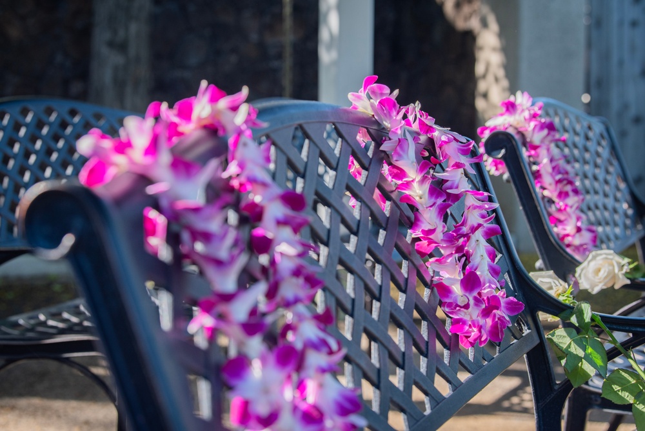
> Can you measure the green leaf at (596, 355) to the pink and white flower garland at (431, 198)? In cm, please.
I get 30 centimeters.
> quick check: the white rose at (602, 271) or the pink and white flower garland at (431, 198) closer to cam?
The pink and white flower garland is nearer.
> Based on this photo, what's the distance between the white rose at (602, 271) and point (534, 214)? In cm, please.
Looks like 28 centimeters.
> am i right that point (534, 214) is further from camera than point (525, 338)
Answer yes or no.
yes
> Distance from point (390, 275) to point (395, 279)? In cm, please.
Around 1 centimeter.
> What distance separates point (390, 275) from the camera? In cm, please.
116 centimeters from the camera.
